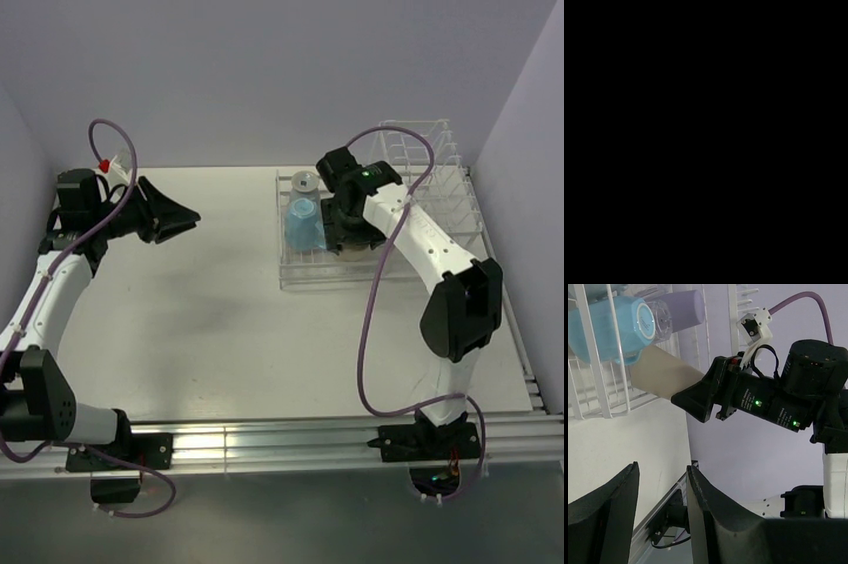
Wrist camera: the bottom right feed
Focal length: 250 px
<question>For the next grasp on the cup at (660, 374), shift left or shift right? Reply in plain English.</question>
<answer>Relative to the gripper, the cup at (660, 374) is on the left.</answer>
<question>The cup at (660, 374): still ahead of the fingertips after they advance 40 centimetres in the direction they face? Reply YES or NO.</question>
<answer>NO</answer>
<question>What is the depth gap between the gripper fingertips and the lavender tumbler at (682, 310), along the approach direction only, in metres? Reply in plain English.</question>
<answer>The axial distance from the jaws to the lavender tumbler at (682, 310) is 0.403 metres.</answer>
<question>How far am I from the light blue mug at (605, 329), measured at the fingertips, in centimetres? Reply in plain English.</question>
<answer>The distance from the fingertips to the light blue mug at (605, 329) is 25.8 centimetres.</answer>
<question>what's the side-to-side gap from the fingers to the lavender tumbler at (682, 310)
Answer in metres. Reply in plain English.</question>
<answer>The lateral shift required before the jaws line up with the lavender tumbler at (682, 310) is 0.021 metres right.</answer>
